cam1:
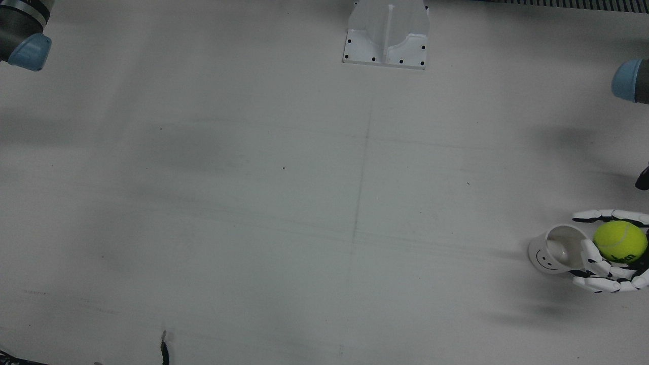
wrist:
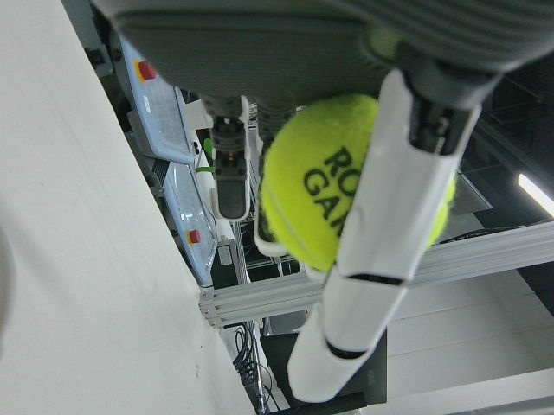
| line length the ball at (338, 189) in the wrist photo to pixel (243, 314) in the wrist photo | 62.0 cm |
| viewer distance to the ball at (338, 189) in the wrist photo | 9.4 cm |
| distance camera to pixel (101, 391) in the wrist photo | 36.5 cm |
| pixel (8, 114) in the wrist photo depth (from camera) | 32.1 cm |
